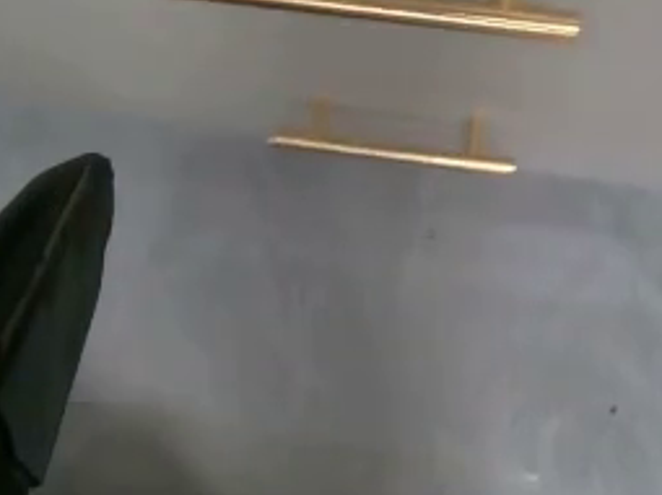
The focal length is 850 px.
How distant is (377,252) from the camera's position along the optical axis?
0.67 meters

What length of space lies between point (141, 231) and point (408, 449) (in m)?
0.28

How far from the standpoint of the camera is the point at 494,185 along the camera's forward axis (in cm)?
66.9

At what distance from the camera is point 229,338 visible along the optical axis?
2.238ft

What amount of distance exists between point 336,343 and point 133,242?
0.18 m

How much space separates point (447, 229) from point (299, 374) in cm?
16.3

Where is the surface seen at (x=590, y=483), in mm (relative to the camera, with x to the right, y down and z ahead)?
(198, 179, 641)

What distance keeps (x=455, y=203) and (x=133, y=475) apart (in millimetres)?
337

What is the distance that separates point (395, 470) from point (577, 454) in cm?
14.0

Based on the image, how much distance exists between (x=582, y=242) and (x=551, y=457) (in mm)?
167

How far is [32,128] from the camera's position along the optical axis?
725 mm

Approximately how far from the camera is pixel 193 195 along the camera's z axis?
69.7cm

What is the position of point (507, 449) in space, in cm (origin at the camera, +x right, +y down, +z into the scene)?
(13.6, 15.5, 65.1)

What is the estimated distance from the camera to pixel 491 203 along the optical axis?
0.66 metres

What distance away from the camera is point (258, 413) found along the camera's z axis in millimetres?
680

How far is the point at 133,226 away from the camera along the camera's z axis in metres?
0.70

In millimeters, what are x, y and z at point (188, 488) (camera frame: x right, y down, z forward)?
(-112, 192, 693)

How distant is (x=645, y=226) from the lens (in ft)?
2.13
